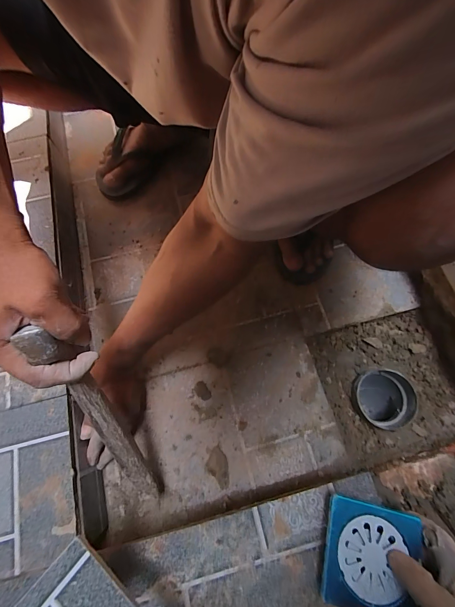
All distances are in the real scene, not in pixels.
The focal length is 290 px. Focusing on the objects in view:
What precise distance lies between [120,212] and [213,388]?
1.316 ft

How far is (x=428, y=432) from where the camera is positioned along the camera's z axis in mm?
475

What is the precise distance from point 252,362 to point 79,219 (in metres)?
0.456

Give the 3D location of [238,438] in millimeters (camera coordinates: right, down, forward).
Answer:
(18, 218, 460)

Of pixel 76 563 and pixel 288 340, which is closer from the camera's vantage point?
pixel 76 563

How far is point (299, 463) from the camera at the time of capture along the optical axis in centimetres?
44.9

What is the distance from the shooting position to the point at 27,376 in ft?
0.777

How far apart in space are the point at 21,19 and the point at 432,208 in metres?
0.460

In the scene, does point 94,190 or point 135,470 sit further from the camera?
point 94,190

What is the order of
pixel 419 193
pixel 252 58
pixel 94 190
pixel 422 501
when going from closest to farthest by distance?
pixel 252 58, pixel 419 193, pixel 422 501, pixel 94 190

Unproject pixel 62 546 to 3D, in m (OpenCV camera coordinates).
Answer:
(-0.203, 0.298, 0.351)

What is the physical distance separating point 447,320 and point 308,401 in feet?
0.897

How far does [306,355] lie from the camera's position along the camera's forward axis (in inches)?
19.77

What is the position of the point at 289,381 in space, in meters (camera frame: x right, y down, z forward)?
(0.106, 0.133, 0.489)

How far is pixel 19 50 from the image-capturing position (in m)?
0.328

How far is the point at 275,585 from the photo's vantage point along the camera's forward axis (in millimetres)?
336

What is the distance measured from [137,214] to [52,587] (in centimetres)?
55.3

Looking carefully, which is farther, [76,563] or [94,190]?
[94,190]

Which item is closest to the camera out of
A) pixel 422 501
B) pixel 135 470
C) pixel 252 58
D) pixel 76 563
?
pixel 252 58

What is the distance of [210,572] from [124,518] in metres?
0.157

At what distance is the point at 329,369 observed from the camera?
1.693 ft

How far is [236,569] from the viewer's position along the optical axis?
0.342 m

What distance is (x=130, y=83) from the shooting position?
0.261m
